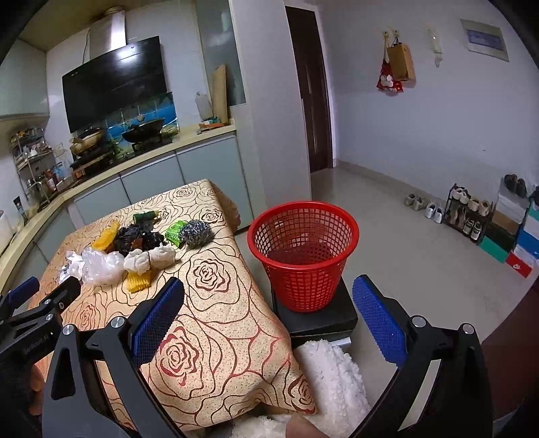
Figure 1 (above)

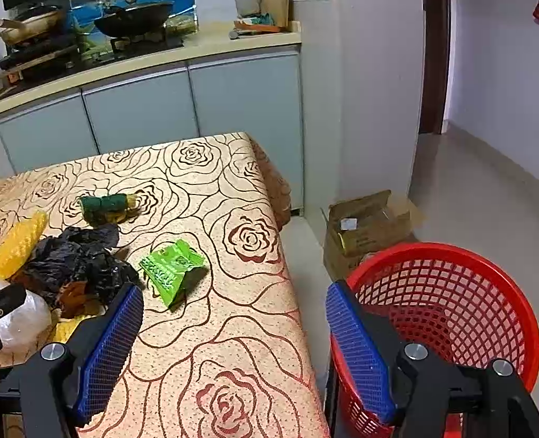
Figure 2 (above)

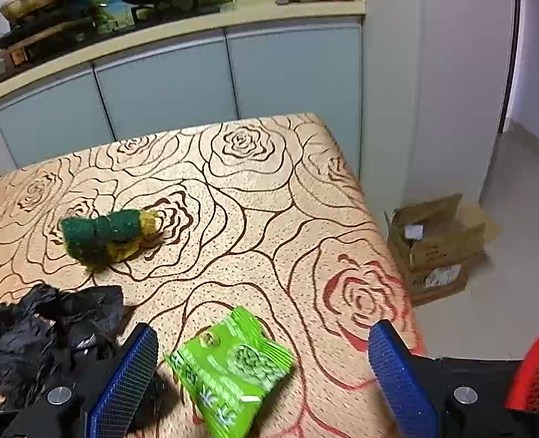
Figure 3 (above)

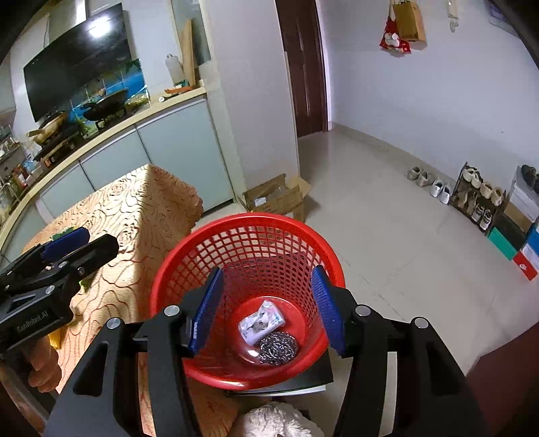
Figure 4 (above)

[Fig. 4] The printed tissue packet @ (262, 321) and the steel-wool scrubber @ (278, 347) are 5.0 centimetres apart.
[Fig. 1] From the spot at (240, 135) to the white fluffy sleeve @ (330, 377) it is 120.1 centimetres.
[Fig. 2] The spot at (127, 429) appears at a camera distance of 17.7 centimetres.
